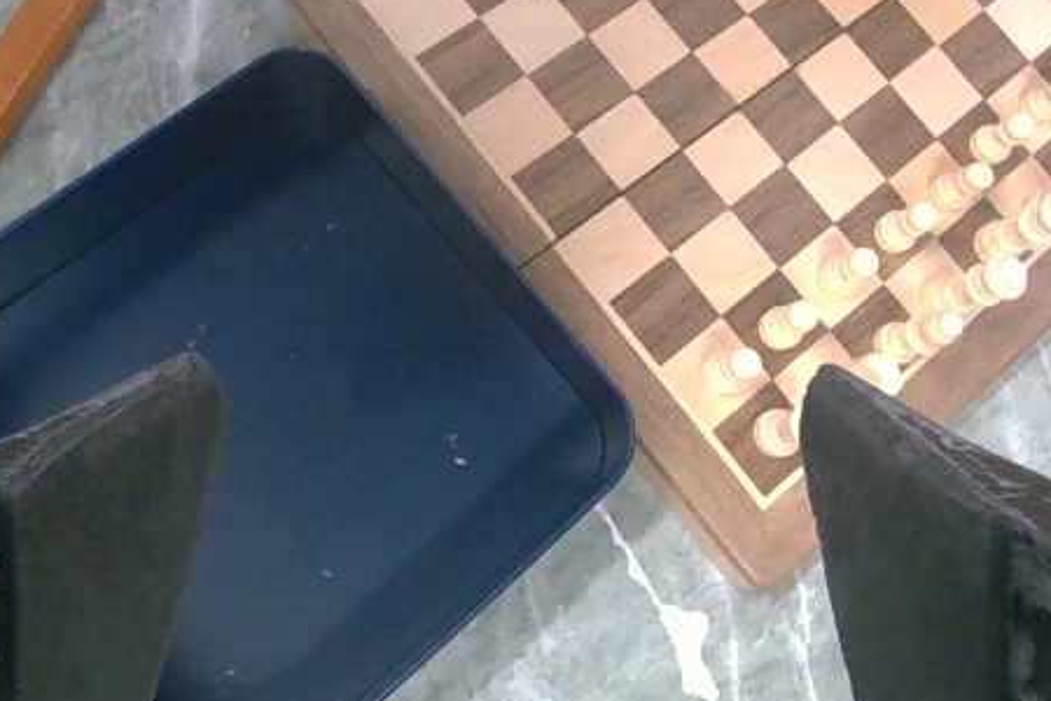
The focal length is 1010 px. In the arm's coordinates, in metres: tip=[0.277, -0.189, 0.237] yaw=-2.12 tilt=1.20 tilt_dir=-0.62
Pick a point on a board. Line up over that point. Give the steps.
Board: at (685, 92)
Where the gripper would land: (427, 493)
Gap right in the image ≈ 0.093 m
Gap up in the image ≈ 0.153 m
Image right, in the arm's axes = (cos(yaw), sin(yaw)) = (cos(-2.12), sin(-2.12)) = (-0.522, -0.853)
Image up, in the arm's axes = (-sin(yaw), cos(yaw)) = (0.853, -0.522)
Move = gap right × image right + gap up × image up = 0.093 × (-0.522, -0.853) + 0.153 × (0.853, -0.522) = (0.082, -0.159) m
Target = tip + move = (0.277, -0.189) + (0.082, -0.159) = (0.359, -0.348) m
Distance to move = √(0.082² + (-0.159)²) = 0.179 m
Lined up before the move (within 0.02 m)? 0.179 ≥ 0.02, so no
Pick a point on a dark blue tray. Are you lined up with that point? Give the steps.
Dark blue tray: at (265, 244)
Where the gripper would land: (427, 493)
Gap right in the image ≈ -0.064 m
Gap up in the image ≈ 0.090 m
Image right, in the arm's axes = (cos(yaw), sin(yaw)) = (cos(-2.12), sin(-2.12)) = (-0.522, -0.853)
Image up, in the arm's axes = (-sin(yaw), cos(yaw)) = (0.853, -0.522)
Move = gap right × image right + gap up × image up = -0.064 × (-0.522, -0.853) + 0.090 × (0.853, -0.522) = (0.110, 0.008) m
Target = tip + move = (0.277, -0.189) + (0.110, 0.008) = (0.387, -0.181) m
Distance to move = √(0.110² + 0.008²) = 0.110 m
Lined up (within 0.02 m)? 0.110 ≥ 0.02, so no
